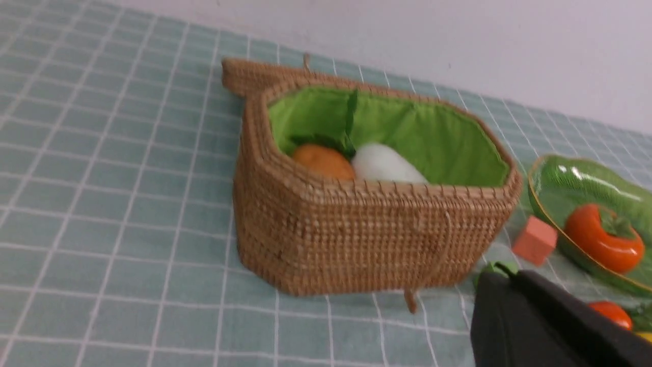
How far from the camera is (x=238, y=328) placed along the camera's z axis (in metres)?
0.38

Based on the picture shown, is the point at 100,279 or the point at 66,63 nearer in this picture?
the point at 100,279

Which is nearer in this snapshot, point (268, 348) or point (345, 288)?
point (268, 348)

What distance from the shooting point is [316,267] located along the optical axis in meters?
0.40

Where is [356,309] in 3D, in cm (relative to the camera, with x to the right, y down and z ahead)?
(2.6, 11.1, 42.7)

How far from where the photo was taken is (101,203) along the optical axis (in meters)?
0.44

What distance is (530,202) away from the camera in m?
0.62

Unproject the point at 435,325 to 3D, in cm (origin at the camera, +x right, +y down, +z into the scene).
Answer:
(10.1, 13.0, 44.0)

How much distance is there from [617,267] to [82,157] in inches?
23.55

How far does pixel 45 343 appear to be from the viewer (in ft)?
1.09

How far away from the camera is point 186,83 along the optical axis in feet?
2.04

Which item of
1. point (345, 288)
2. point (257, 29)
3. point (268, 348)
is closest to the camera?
point (268, 348)

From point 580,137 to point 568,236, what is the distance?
404 millimetres

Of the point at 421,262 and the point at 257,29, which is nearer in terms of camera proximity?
the point at 421,262

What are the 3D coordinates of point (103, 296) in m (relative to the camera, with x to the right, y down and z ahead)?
(-0.181, 0.087, 0.372)

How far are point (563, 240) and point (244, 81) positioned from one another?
16.84 inches

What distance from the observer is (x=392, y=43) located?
79.6cm

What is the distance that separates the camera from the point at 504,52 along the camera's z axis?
820 mm

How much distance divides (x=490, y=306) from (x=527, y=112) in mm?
873

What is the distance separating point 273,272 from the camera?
16.24 inches

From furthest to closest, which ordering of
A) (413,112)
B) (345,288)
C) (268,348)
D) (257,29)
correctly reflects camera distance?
(257,29) → (413,112) → (345,288) → (268,348)

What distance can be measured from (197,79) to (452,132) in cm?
35.1

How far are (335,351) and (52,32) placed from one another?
55.4 centimetres
